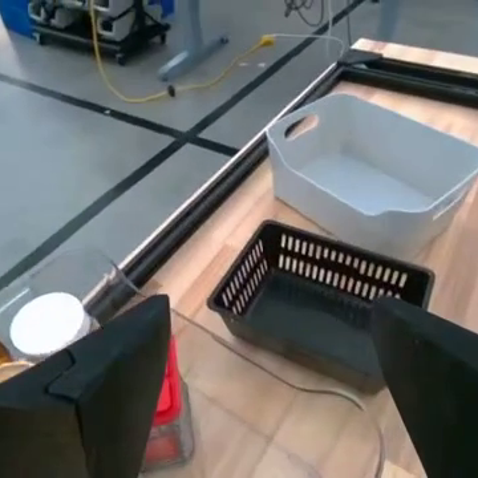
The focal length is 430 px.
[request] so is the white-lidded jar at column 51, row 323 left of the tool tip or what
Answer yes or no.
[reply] yes
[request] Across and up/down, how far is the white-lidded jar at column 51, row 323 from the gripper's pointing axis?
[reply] 0.123 meters to the left / 0.081 meters down
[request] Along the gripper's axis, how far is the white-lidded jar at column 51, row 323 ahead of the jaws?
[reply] around 0.133 meters
